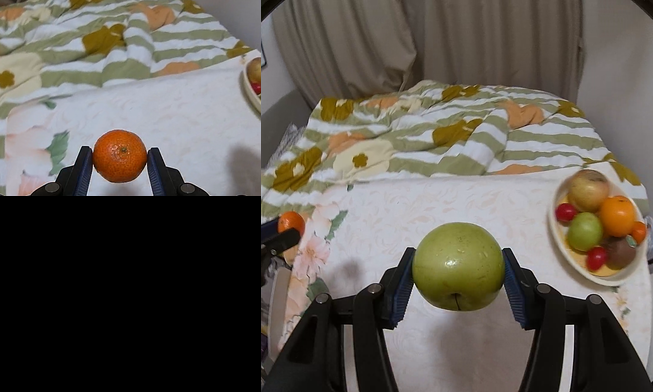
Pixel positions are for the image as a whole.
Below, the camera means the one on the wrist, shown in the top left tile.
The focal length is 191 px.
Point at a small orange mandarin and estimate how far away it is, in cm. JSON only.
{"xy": [120, 155], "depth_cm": 11.0}
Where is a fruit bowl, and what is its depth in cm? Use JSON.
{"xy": [250, 91], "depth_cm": 31.7}
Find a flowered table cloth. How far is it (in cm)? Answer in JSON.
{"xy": [183, 112], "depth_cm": 31.2}
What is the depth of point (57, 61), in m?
0.630
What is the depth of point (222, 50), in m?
0.665
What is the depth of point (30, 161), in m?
0.241
